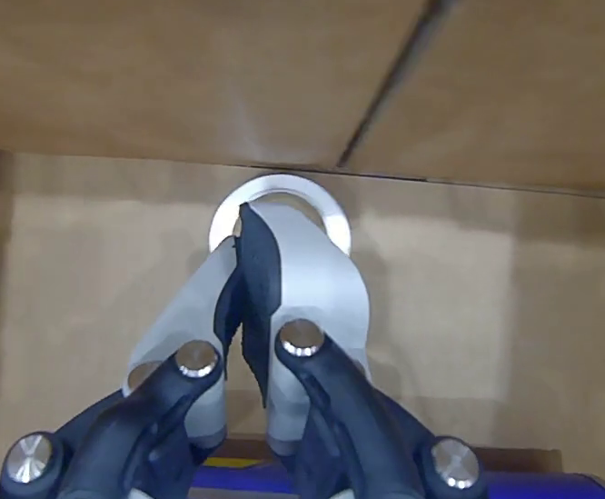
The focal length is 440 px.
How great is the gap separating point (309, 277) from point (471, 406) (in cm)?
11.5

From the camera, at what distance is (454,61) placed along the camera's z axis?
0.214 ft

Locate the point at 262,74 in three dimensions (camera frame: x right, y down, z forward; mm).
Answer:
(-7, -30, 72)

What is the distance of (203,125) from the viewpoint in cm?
10.9

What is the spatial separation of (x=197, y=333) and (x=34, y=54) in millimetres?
61

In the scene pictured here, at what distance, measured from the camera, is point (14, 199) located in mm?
167

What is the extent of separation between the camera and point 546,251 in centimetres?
16.7

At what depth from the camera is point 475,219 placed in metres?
0.166

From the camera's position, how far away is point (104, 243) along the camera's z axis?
0.547 feet

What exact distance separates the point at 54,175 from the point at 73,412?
98 millimetres

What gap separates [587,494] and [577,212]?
95 mm

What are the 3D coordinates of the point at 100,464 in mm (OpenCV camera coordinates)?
(-31, 33, 64)

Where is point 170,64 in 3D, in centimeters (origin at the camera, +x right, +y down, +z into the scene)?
(-2.3, -3.1, 7.0)

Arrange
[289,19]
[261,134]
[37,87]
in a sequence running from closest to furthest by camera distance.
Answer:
[289,19] → [37,87] → [261,134]

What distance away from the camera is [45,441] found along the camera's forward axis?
7.0cm

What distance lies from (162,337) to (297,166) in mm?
89

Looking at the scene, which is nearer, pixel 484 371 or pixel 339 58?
pixel 339 58

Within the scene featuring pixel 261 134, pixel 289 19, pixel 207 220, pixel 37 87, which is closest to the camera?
pixel 289 19

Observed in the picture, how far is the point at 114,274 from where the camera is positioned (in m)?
0.167

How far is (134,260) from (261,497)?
0.315 feet

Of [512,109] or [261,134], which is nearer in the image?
[512,109]

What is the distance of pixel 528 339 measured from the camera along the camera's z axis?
0.168m

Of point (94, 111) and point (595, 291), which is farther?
point (595, 291)
